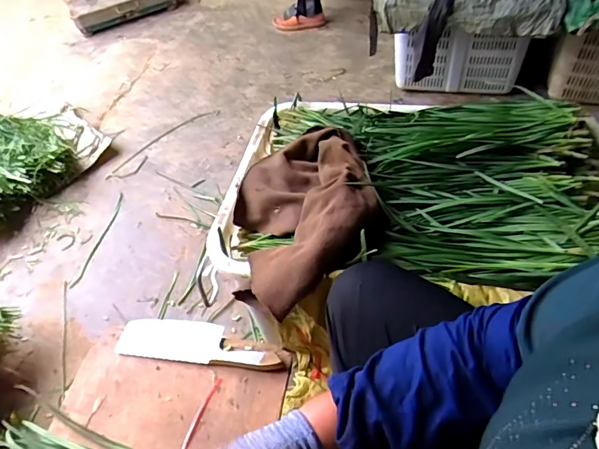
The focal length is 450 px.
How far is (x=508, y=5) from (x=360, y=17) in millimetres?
957

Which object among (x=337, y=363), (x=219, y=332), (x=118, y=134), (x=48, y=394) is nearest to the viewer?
(x=337, y=363)

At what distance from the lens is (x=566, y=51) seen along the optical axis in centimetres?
138.9

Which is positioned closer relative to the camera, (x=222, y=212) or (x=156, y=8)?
(x=222, y=212)

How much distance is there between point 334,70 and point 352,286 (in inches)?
55.13

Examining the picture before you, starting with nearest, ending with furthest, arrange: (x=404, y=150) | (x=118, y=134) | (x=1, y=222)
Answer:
1. (x=404, y=150)
2. (x=1, y=222)
3. (x=118, y=134)

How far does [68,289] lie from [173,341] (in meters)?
0.606

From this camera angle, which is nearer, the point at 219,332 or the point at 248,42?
the point at 219,332

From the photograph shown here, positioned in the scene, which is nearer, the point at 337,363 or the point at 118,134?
the point at 337,363

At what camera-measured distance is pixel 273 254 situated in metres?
0.713

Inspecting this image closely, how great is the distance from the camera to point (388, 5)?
138.7 centimetres

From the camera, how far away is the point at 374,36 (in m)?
1.722

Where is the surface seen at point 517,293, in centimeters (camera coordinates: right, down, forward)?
(31.1, 9.8, 63.9)

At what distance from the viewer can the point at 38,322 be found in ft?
3.709

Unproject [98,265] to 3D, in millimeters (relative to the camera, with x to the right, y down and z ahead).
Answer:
(-563, 115, 1252)

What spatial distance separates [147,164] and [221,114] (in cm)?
33.9

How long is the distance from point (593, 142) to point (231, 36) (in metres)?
1.680

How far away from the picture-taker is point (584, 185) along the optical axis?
0.768m

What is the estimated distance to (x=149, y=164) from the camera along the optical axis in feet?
4.919

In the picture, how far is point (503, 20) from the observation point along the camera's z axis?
51.37 inches

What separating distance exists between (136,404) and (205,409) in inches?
4.57

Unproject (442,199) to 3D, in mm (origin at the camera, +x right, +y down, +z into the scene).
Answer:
(250, -44, 786)

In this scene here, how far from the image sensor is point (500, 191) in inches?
30.41
